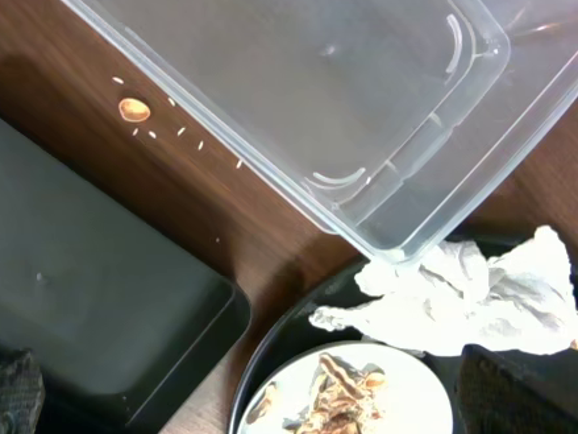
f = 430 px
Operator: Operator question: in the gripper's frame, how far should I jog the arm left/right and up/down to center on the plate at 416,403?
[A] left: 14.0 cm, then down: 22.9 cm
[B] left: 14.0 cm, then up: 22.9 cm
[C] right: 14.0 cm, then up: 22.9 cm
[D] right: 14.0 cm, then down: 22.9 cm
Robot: D
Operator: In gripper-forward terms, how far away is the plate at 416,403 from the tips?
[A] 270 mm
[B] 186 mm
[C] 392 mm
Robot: B
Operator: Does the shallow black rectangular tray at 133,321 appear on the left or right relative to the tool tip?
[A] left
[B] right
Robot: A
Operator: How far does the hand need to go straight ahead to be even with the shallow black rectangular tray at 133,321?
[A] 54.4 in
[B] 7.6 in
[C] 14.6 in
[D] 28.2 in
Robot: B
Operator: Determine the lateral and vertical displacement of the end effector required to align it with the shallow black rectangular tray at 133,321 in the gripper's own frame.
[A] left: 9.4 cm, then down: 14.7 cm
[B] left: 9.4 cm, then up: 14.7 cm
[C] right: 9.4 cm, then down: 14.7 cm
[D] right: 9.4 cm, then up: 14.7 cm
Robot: A
